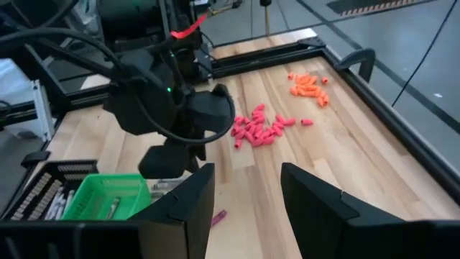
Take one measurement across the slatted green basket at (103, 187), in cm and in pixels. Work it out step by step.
Real size ≈ 11.7 cm
Opposite edges: (74, 197), (149, 197)
Size in pixels = 149 − 74 = 75 px
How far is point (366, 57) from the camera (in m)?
0.546
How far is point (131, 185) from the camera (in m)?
0.390
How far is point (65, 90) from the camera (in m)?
0.647
